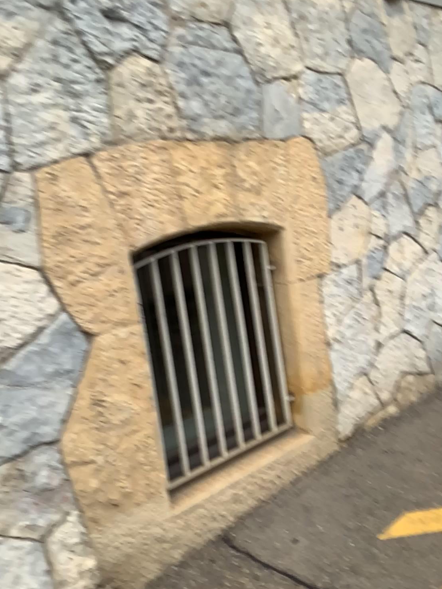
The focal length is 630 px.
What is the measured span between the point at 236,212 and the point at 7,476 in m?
1.37

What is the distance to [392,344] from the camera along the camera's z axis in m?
3.53

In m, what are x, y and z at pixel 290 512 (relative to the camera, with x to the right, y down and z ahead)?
(0.28, 0.89, 2.61)

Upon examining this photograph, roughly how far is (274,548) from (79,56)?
6.28ft

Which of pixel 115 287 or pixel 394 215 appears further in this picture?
pixel 394 215

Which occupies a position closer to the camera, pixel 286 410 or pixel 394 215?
pixel 286 410

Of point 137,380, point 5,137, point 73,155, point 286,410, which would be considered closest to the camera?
point 5,137

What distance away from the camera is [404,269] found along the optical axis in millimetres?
3606

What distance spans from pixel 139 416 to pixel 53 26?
1.39m

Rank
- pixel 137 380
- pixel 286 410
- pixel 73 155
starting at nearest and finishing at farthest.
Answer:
pixel 73 155
pixel 137 380
pixel 286 410

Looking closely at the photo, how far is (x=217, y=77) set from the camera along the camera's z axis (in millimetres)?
2613

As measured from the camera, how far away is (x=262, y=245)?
115 inches

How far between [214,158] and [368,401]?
5.18ft

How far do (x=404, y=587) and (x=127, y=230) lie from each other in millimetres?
1527

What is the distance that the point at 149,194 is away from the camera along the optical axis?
7.82ft

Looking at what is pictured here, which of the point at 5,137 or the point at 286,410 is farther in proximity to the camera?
the point at 286,410

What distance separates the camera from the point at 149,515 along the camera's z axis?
236cm

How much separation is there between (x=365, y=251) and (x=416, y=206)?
0.59 metres

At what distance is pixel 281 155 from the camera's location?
288cm

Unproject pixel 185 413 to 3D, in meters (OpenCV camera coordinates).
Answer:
(-0.15, 0.49, 2.61)

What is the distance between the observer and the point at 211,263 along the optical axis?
2.71m

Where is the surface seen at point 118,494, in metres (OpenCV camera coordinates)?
(-0.36, 0.71, 2.27)

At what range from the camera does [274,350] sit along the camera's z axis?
3.02 meters
